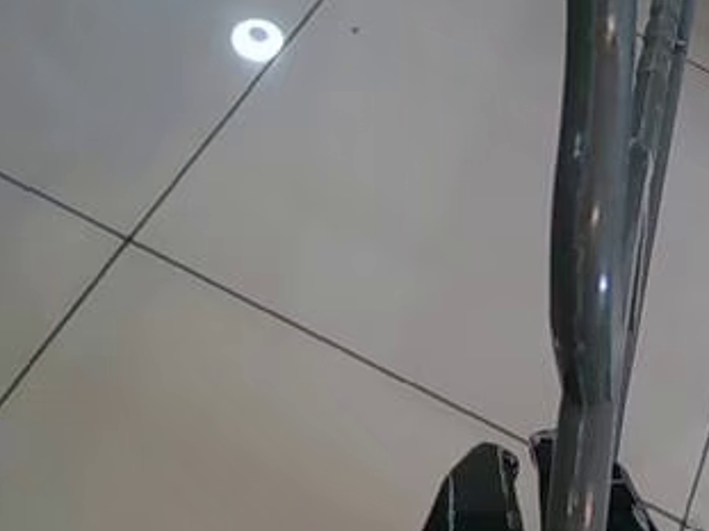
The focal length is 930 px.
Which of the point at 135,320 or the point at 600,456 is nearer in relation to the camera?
the point at 600,456

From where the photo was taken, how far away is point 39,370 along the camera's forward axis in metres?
0.876

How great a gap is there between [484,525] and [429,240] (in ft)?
2.977

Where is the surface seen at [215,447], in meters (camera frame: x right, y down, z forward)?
(-0.123, 0.163, 0.841)

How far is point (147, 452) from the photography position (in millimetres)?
838

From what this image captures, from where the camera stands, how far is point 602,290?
6.5 cm

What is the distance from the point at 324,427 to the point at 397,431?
2.65 inches

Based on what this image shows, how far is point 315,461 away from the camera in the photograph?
2.746ft

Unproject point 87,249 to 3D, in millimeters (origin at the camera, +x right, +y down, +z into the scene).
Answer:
(-255, -13, 944)

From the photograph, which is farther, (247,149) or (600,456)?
(247,149)

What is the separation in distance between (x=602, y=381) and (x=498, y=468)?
2.4 centimetres

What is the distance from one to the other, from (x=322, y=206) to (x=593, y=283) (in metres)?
0.934

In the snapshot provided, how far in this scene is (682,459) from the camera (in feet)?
2.840

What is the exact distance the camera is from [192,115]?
1047 mm

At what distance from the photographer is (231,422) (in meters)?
0.856

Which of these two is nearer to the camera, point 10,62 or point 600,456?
point 600,456

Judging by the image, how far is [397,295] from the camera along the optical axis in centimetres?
94.1

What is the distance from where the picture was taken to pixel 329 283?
0.942 metres

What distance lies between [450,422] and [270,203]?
0.987ft

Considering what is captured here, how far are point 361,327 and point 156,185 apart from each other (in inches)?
10.26

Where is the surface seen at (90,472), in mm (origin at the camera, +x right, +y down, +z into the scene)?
(-228, 181, 828)
